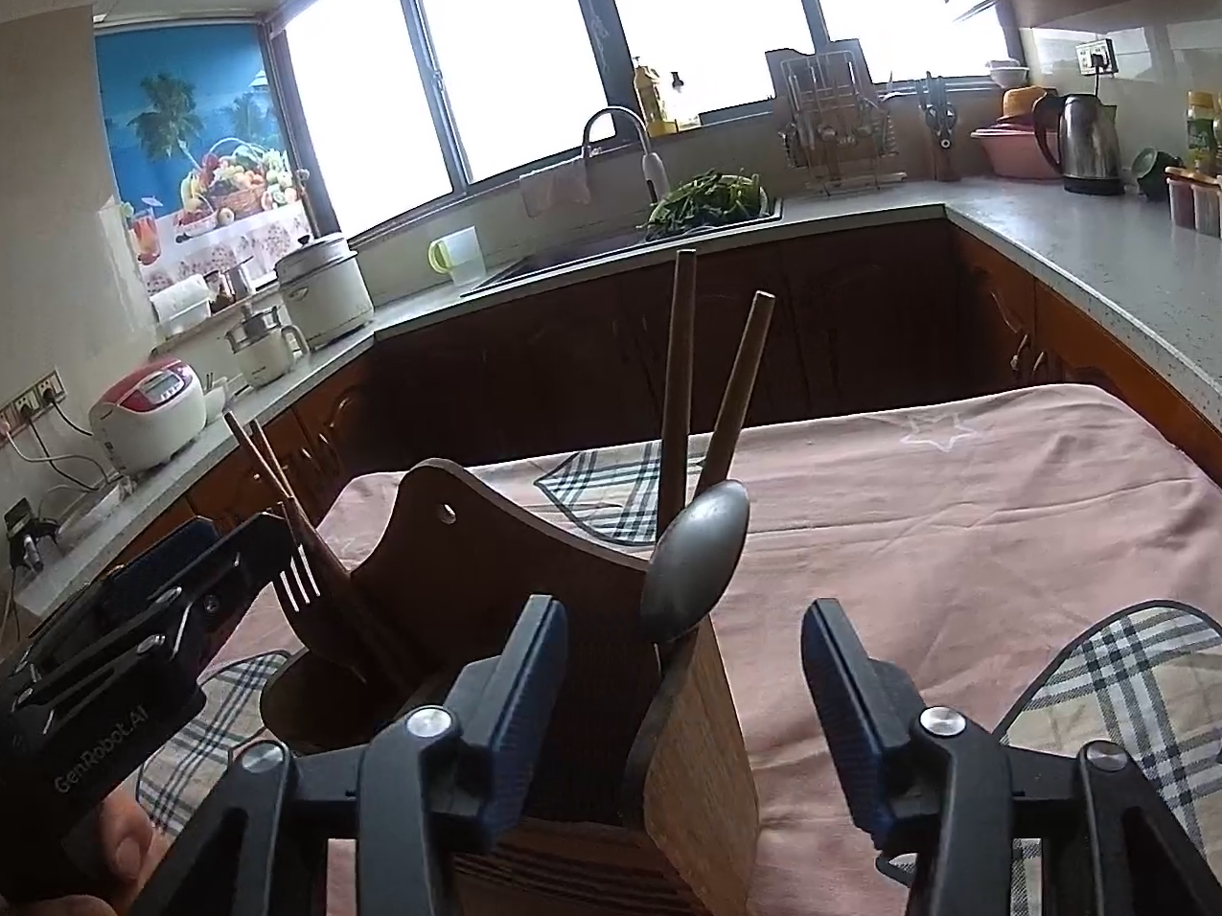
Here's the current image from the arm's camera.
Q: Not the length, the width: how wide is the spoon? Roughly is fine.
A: About 16 millimetres.
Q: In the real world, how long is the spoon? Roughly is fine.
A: About 36 millimetres.
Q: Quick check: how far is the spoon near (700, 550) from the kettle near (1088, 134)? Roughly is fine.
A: About 1341 millimetres.
